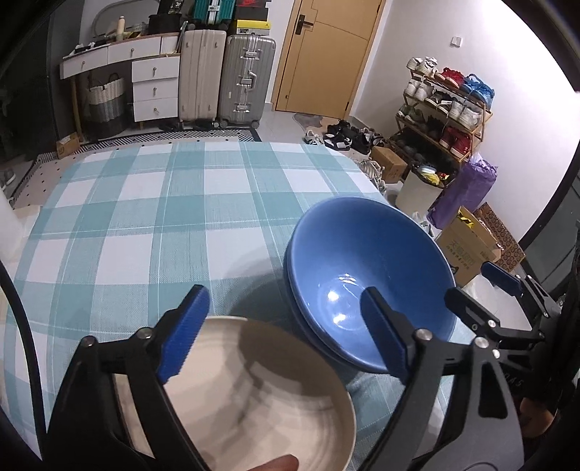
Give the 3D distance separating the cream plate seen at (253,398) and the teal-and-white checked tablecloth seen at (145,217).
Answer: 0.31 meters
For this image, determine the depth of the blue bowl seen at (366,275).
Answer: 0.27 meters
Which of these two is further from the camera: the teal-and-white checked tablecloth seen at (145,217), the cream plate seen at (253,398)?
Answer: the teal-and-white checked tablecloth
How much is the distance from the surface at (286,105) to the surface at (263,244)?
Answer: 2.61 meters
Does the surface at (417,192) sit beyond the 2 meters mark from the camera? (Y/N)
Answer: N
